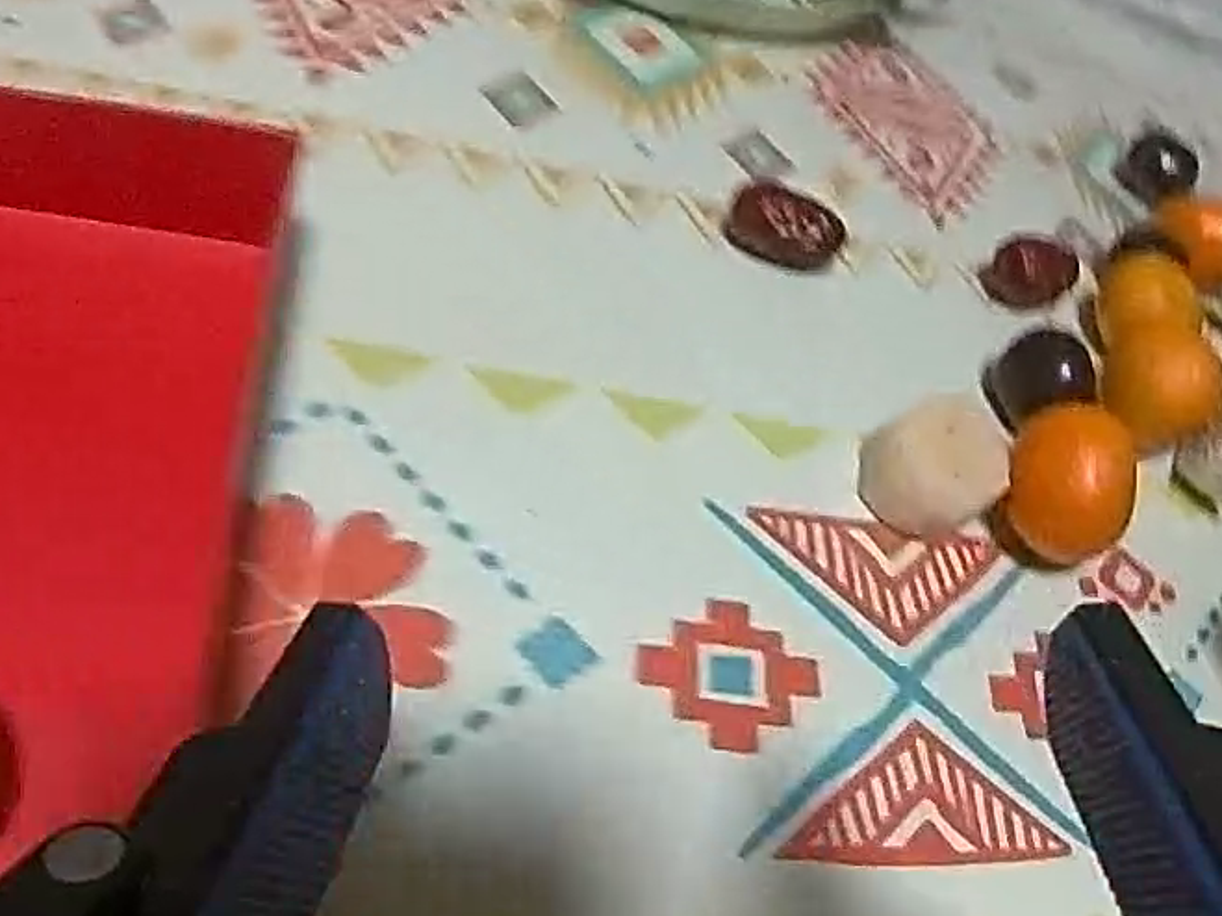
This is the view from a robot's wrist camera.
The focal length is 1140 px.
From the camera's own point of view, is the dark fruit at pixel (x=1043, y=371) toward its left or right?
right
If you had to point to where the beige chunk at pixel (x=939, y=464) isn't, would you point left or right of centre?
left
